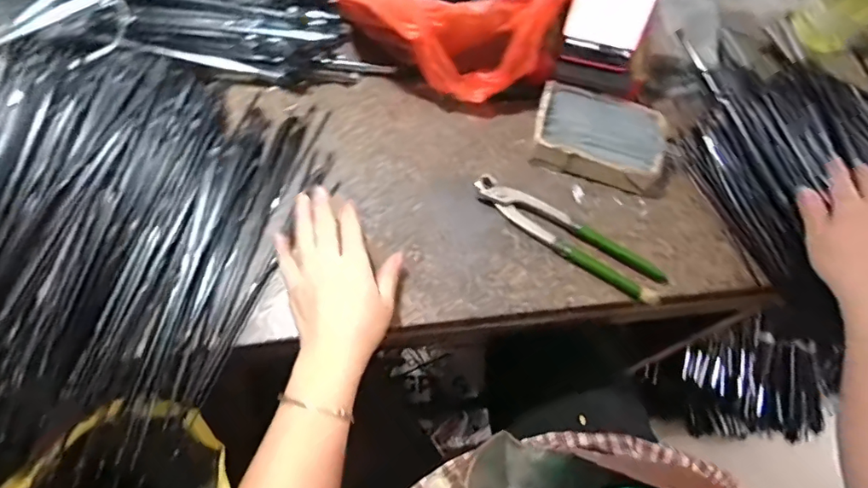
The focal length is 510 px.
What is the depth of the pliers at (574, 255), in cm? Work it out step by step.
Edges: (474, 187), (659, 295)
Actual size parallel to the image plane ≈ 20.8 cm
Apparent size = √((659 - 474)² + (295 - 187)²) = 214 px
Depth = focal length · actual size / apparent size = 510 · 20.8 / 214 = 49.6 cm
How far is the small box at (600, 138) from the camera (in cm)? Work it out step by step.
Edges: (535, 119), (667, 155)
Actual size parallel to the image plane ≈ 14.3 cm
Apparent size = √((667 - 535)² + (155 - 119)²) = 137 px
Depth = focal length · actual size / apparent size = 510 · 14.3 / 137 = 53.2 cm
